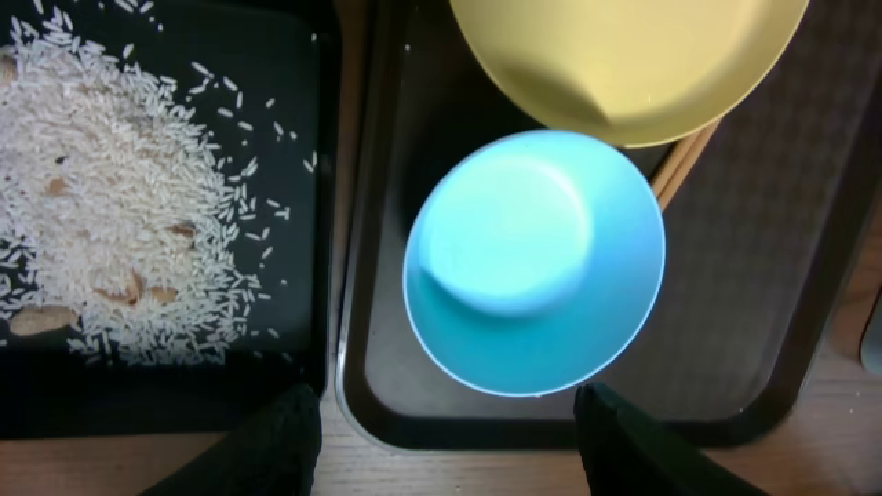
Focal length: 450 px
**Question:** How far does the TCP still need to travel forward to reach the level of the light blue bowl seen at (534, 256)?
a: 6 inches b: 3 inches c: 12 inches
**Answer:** a: 6 inches

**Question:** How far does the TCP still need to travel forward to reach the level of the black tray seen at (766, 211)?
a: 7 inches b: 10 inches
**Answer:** a: 7 inches

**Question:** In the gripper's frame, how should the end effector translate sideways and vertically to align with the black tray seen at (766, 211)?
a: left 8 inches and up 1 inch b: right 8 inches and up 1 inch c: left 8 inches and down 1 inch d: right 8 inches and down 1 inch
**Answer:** d: right 8 inches and down 1 inch

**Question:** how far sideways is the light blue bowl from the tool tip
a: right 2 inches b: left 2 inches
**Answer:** a: right 2 inches

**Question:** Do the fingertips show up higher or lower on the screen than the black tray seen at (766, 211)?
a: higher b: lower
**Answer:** b: lower

